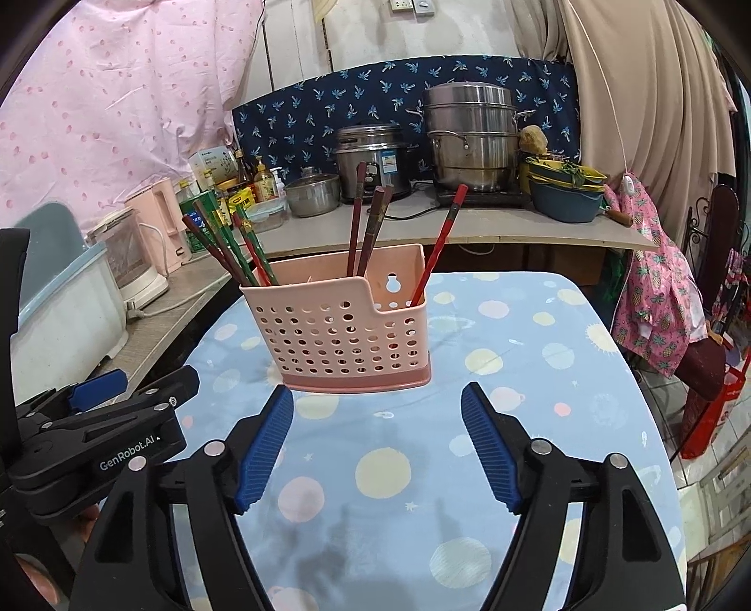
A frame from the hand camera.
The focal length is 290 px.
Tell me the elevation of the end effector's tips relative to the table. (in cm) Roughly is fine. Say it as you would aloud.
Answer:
Fifteen centimetres
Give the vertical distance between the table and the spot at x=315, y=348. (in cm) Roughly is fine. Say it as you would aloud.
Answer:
Seven centimetres
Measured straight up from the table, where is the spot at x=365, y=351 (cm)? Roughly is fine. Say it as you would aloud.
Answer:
Six centimetres
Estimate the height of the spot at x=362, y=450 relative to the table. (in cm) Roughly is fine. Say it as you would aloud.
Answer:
Zero centimetres
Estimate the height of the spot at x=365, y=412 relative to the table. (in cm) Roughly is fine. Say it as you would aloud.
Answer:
Zero centimetres
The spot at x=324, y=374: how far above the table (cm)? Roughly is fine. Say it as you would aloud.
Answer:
Three centimetres
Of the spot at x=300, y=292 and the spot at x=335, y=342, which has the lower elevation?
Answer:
The spot at x=335, y=342
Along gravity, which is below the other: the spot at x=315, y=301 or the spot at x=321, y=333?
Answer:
The spot at x=321, y=333
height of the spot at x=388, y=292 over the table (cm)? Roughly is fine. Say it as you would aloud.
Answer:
Nine centimetres
